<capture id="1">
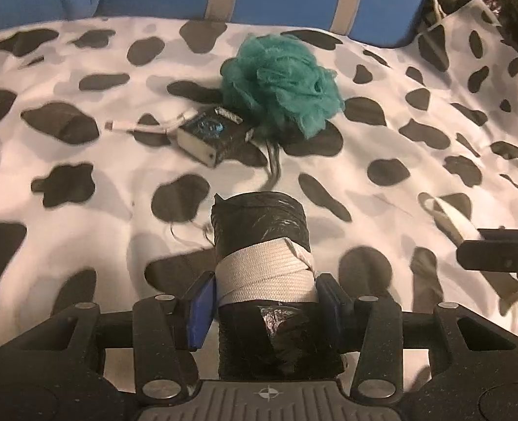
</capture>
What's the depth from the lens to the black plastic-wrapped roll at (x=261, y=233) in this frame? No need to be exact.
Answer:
14 cm
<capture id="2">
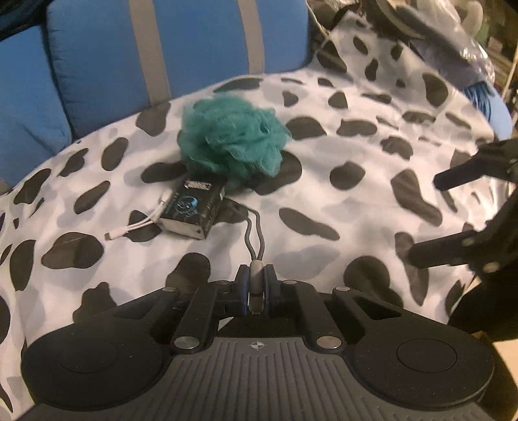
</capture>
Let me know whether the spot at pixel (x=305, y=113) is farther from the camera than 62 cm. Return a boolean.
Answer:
false
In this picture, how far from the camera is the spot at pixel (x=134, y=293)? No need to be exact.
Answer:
20 cm
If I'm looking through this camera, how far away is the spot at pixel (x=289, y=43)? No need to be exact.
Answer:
46 cm
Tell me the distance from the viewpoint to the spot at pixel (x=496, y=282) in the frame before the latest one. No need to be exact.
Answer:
32 cm
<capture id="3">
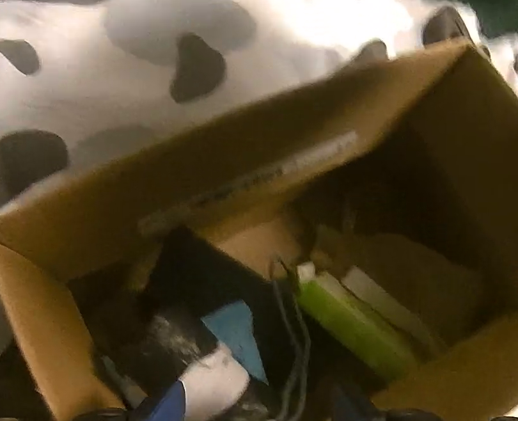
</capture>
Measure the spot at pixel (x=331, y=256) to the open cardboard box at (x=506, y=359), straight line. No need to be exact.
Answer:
15 cm
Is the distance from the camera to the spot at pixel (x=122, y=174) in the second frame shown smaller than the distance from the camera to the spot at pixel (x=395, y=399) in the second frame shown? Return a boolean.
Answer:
false
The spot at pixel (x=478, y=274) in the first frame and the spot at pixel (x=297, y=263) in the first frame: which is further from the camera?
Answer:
the spot at pixel (x=478, y=274) in the first frame
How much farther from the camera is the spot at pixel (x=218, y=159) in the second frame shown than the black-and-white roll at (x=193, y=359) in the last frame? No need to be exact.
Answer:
5 cm
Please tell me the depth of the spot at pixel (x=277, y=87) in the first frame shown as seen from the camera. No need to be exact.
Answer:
34 cm
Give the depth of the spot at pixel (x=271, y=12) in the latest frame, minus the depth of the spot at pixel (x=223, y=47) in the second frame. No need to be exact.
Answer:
-14 cm
